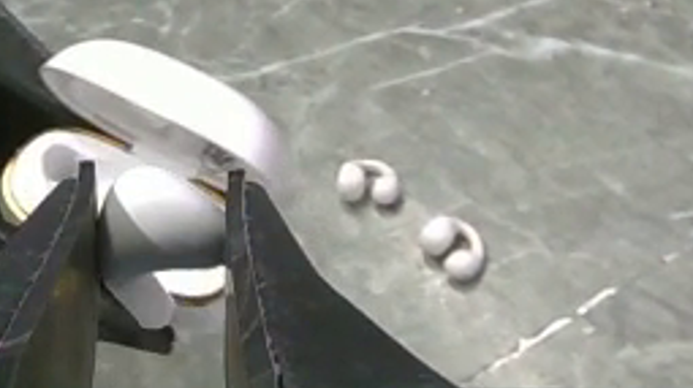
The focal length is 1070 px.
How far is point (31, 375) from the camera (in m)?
0.089
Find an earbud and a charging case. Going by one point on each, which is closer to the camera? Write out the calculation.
Earbud: at (455, 245), depth ≈ 44.5 cm
Charging case: at (164, 115), depth ≈ 19.6 cm
Comparison: 19.6 < 44.5
Closer: charging case
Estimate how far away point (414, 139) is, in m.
0.484
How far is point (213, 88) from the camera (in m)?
0.197
